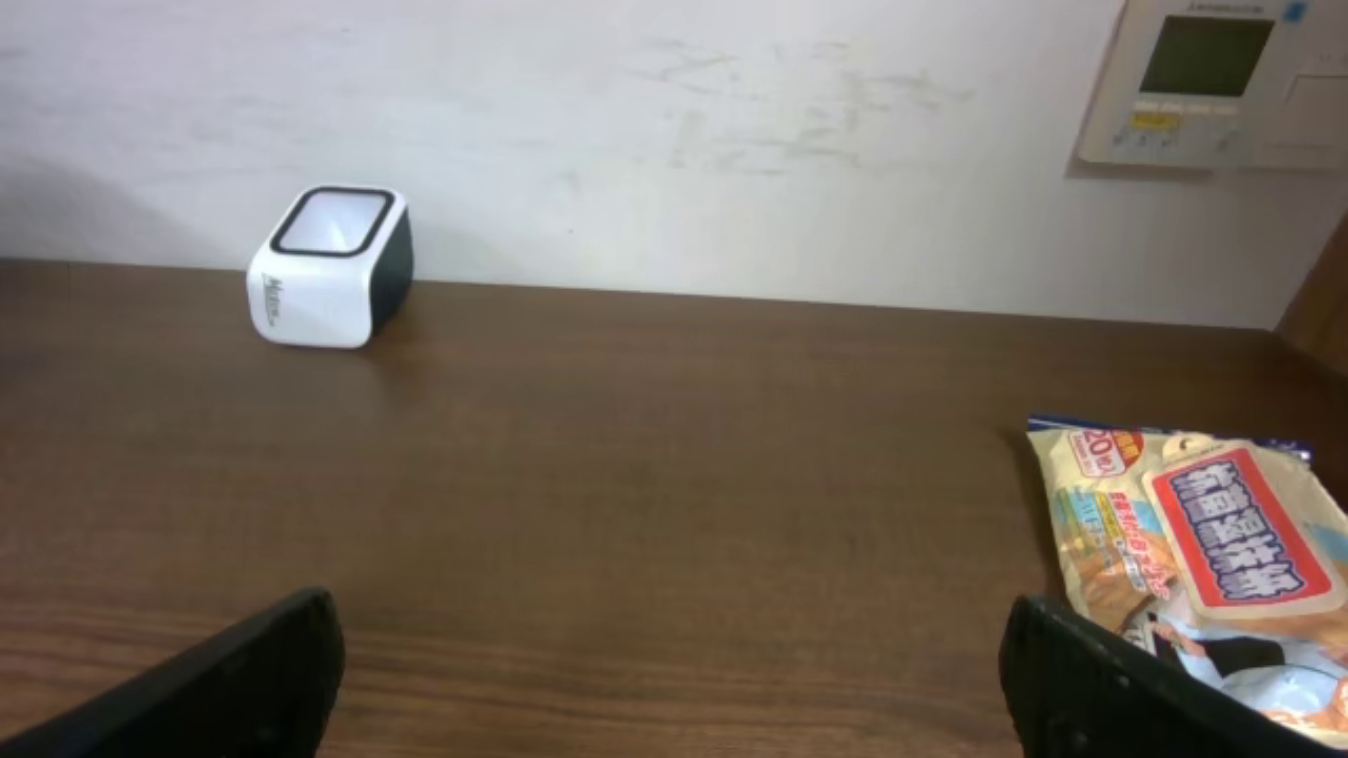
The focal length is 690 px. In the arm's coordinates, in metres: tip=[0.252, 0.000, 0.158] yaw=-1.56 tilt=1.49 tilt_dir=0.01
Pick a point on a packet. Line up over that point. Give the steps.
Packet: pixel (1201, 525)
Spot straight below the gripper: below the image
Offset right in the image ≈ 0.255 m
Offset up in the image ≈ 0.179 m
Image right, in the arm's axes = (cos(yaw), sin(yaw)) = (cos(-1.56), sin(-1.56)) = (0.011, -1.000)
Image up, in the arm's axes = (-sin(yaw), cos(yaw)) = (1.000, 0.011)
Move = offset right × image right + offset up × image up = 0.255 × (0.011, -1.000) + 0.179 × (1.000, 0.011) = (0.182, -0.253) m
Target = tip + move = (0.252, 0.000) + (0.182, -0.253) = (0.434, -0.253) m
Distance to move = √(0.182² + (-0.253)²) = 0.312 m
Lined up already (within 0.02 m)? 0.312 ≥ 0.02, so no
